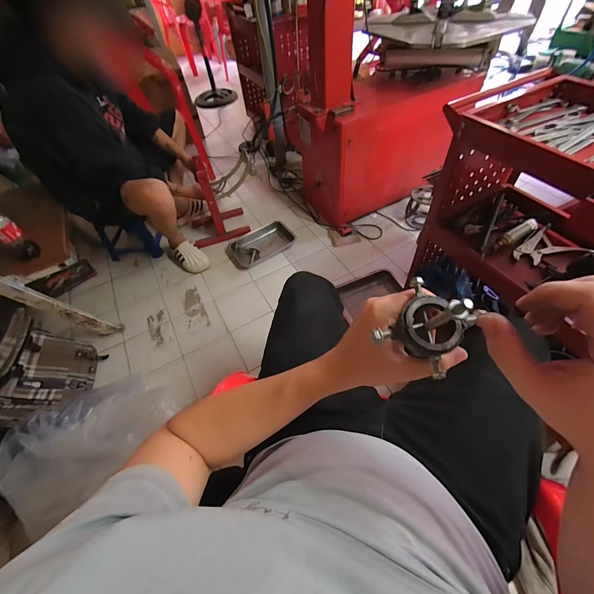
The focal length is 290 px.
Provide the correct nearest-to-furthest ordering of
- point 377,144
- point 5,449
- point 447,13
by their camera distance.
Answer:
point 5,449
point 447,13
point 377,144

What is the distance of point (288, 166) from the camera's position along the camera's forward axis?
69.56 inches

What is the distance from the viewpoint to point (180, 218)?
4.947ft

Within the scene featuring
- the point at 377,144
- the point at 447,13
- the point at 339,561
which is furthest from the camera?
the point at 377,144

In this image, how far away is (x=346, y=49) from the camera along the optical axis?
974mm

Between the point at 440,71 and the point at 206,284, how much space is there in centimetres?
134.9

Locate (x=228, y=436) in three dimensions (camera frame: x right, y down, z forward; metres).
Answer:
(-0.076, 0.154, 0.317)

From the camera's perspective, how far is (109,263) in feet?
4.640

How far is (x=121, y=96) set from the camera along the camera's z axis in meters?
1.072

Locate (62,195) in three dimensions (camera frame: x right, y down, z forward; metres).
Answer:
(-0.827, -0.359, 1.017)

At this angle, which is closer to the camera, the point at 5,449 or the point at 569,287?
the point at 569,287

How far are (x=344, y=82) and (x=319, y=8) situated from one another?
22.6cm

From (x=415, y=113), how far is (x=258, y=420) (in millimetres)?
1473

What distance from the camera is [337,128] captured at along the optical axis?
1.069 meters

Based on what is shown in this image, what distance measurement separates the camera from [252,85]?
1.915m

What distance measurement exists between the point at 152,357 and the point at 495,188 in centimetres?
133.0

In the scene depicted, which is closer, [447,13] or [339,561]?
[339,561]

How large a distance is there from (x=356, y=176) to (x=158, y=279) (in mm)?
1128

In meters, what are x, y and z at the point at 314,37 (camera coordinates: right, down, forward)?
(0.058, -0.843, 0.936)

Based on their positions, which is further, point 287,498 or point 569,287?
point 287,498

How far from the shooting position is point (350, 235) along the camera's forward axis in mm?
1417

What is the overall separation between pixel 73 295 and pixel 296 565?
4.929 feet

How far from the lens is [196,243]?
1.422 metres
